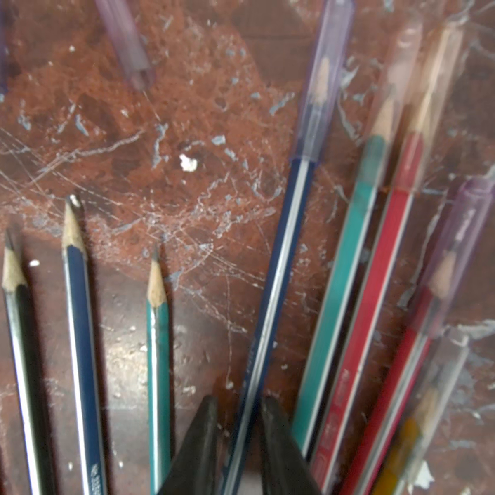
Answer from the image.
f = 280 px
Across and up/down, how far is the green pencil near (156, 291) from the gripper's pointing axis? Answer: left 2.8 cm, up 3.5 cm
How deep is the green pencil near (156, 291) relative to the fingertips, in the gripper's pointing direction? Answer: 1.5 cm
